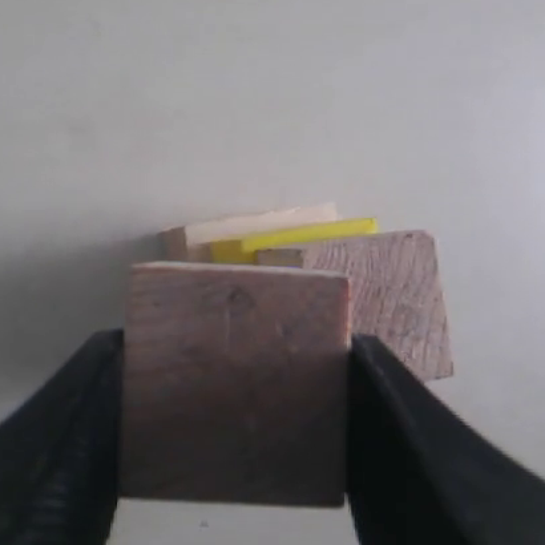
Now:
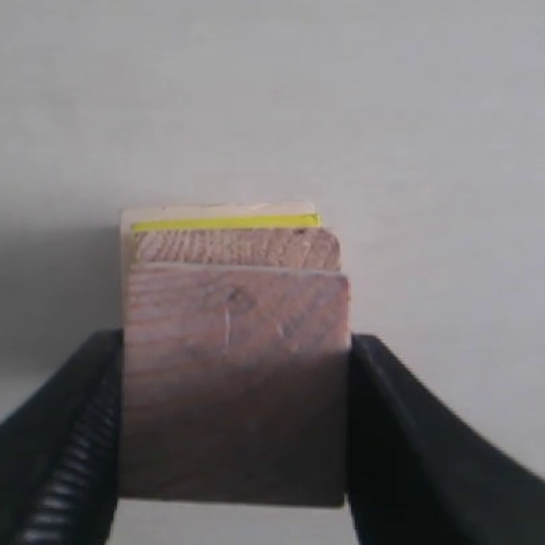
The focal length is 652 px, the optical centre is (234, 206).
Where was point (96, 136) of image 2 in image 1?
[120, 159]
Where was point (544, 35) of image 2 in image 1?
[472, 49]
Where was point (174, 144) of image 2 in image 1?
[189, 161]
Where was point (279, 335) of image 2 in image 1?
moved
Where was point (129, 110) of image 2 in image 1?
[147, 135]
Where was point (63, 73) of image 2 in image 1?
[83, 105]
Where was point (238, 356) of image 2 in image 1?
moved
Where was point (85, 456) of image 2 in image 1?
on the gripper
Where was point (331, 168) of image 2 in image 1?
[321, 170]
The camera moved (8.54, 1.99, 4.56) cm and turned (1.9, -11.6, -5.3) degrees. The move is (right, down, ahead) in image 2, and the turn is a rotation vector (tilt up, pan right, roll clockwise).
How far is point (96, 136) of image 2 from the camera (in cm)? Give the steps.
Match in image 1: (120, 159)
Lens distortion: small
Corrected for the turn = (120, 159) rotated by (-1.9, 11.6, 5.3) degrees = (257, 177)
Parallax in x = 257 - 96 = 161 px
Pixels from centre = 257 - 234 = 23 px
Depth = (focal length * move right - pixels from centre * move ahead) / parallax = (652 * 8.54 - 23 * 4.56) / 161 = (5568.08 - 104.88) / 161 = 5463.2 / 161 = 33.9 cm
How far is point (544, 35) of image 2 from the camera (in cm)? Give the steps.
Match in image 1: (472, 49)
Lens distortion: small
Corrected for the turn = (472, 49) rotated by (-1.9, 11.6, 5.3) degrees = (648, 88)
Parallax in x = 648 - 544 = 104 px
Pixels from centre = 648 - 234 = 414 px
Depth = (focal length * move right - pixels from centre * move ahead) / parallax = (652 * 8.54 - 414 * 4.56) / 104 = (5568.08 - 1887.84) / 104 = 3680.24 / 104 = 35.4 cm
